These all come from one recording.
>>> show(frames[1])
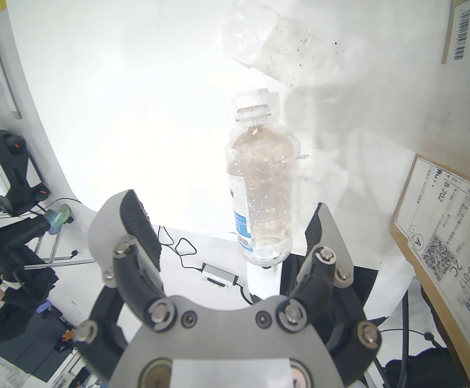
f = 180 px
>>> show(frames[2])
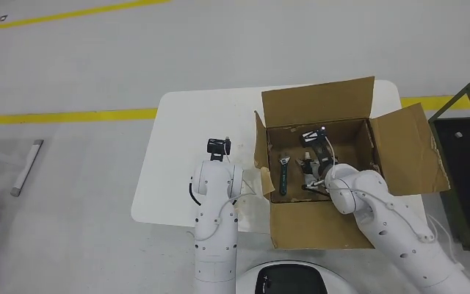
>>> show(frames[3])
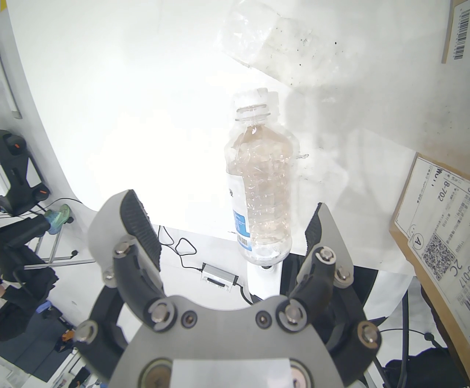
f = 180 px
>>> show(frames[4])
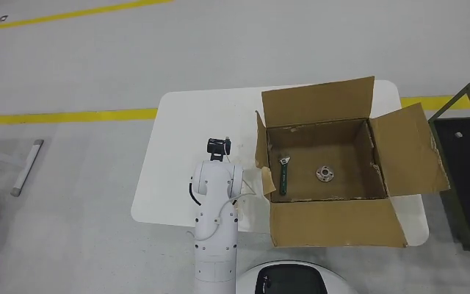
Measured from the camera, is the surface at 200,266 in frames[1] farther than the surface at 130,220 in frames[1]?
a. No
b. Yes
b
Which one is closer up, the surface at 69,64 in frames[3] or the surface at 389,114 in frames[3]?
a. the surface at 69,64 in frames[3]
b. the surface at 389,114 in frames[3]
b
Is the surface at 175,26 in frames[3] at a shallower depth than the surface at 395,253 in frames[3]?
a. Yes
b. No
a
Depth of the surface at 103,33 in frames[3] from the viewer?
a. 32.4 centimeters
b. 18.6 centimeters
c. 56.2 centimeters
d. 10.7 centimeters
b
